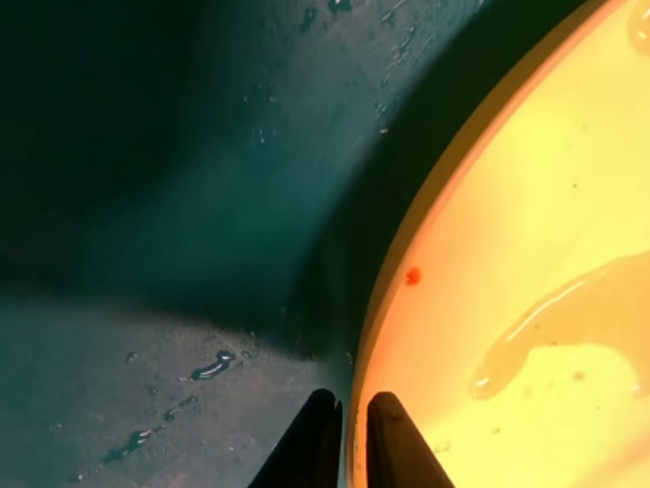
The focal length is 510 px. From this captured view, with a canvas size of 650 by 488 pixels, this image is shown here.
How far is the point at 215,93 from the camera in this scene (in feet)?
0.257

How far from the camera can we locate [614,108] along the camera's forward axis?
0.298ft

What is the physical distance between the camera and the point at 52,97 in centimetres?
7.4

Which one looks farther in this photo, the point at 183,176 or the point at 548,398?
the point at 548,398

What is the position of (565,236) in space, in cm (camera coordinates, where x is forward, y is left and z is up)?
(10.1, -4.9, 0.2)

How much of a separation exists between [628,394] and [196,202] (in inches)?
4.65

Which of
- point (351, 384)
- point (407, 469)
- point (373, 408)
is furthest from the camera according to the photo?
point (351, 384)

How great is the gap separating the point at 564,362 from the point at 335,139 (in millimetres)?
78

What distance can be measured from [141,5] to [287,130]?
0.027m

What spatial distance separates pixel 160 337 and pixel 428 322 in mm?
51

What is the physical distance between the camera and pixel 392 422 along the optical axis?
7.9 cm

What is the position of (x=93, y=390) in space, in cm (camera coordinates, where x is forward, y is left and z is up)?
(9.8, 4.3, -2.7)

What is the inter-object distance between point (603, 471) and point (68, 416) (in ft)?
0.448

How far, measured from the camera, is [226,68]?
7.7cm

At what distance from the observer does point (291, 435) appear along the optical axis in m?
0.075

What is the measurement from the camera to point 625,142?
0.311 ft

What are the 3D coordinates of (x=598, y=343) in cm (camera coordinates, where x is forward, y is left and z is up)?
(11.8, -6.5, -2.4)

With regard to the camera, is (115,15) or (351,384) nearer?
(115,15)

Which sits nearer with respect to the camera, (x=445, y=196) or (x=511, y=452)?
(x=445, y=196)

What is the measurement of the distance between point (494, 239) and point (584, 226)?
0.069 ft

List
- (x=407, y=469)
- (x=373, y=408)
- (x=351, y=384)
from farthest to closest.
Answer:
(x=351, y=384)
(x=373, y=408)
(x=407, y=469)

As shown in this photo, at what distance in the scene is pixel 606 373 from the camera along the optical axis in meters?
0.123

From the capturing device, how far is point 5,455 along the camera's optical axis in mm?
101
